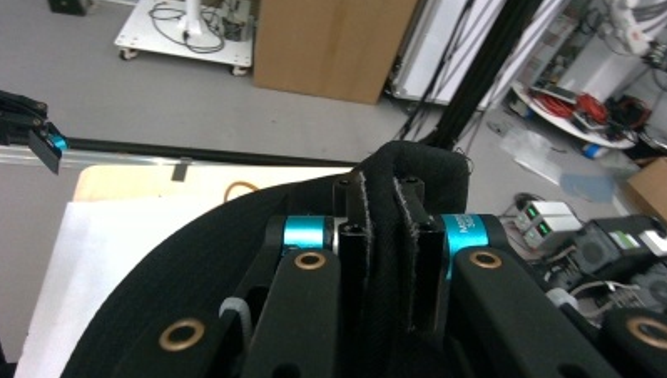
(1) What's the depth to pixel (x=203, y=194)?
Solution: 0.61 metres
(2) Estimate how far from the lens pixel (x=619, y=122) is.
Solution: 2.62 metres
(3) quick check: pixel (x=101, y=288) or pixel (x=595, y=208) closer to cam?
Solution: Pixel (x=101, y=288)
